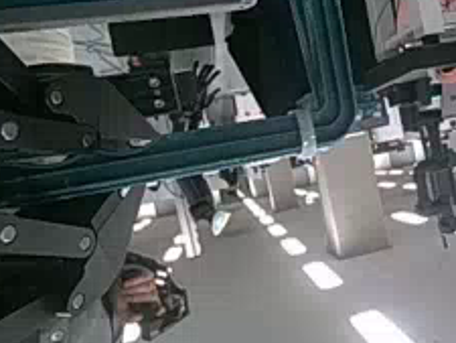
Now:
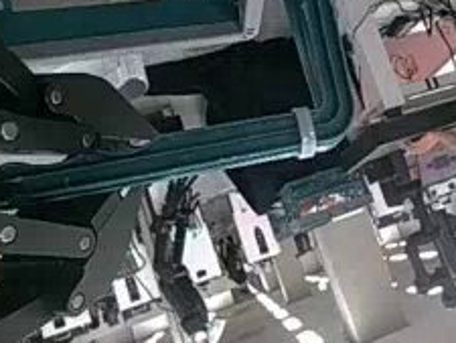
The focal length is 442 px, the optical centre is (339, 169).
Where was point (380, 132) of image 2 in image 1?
[413, 58]
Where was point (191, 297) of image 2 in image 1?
[201, 187]
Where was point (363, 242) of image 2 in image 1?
[360, 164]
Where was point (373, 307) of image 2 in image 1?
[359, 226]
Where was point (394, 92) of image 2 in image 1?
[435, 18]
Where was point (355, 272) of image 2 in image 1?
[347, 191]
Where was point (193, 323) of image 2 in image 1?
[201, 211]
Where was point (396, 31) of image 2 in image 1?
out of view
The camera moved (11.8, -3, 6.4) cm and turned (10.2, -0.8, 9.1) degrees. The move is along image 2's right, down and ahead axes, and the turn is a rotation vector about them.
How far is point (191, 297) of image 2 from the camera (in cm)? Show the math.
Same point in image 1: (201, 187)
Lens distortion: small
With the camera's turn undone = (201, 187) rotated by (-10.2, 0.8, -9.1) degrees = (215, 289)
Shift in x = 215 − 191 = 24 px
Pixels from centre = 215 − 339 = -124 px
Depth = (focal length × move right − pixels from centre × move ahead) ÷ shift = (442 × 11.8 − (-124) × 6.4) ÷ 24 = (5215.6 − (-793.6)) ÷ 24 = 6009.2 ÷ 24 = 250.4 cm
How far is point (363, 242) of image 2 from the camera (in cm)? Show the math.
Same point in image 1: (360, 164)
Lens distortion: small
With the camera's turn undone = (360, 164) rotated by (-10.2, 0.8, -9.1) degrees = (372, 239)
Shift in x = 372 − 363 = 9 px, too small to triangulate
Depth ≈ 617.8 cm
